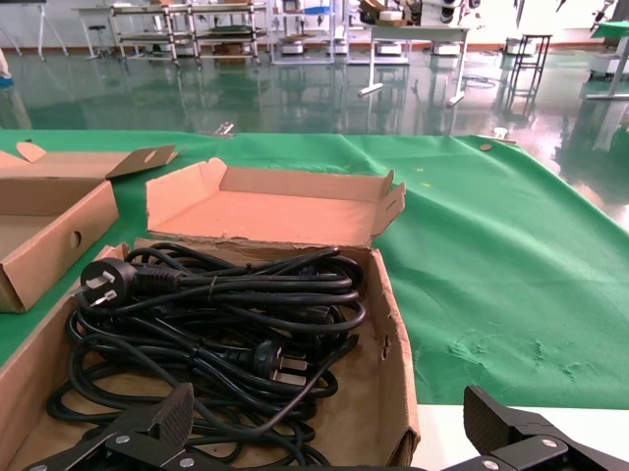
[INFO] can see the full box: Yes.
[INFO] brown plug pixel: Not in the image.
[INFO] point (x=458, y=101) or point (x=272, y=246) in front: Point (x=272, y=246).
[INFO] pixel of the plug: (x=103, y=280)
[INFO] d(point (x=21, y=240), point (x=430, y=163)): 22.3 inches.
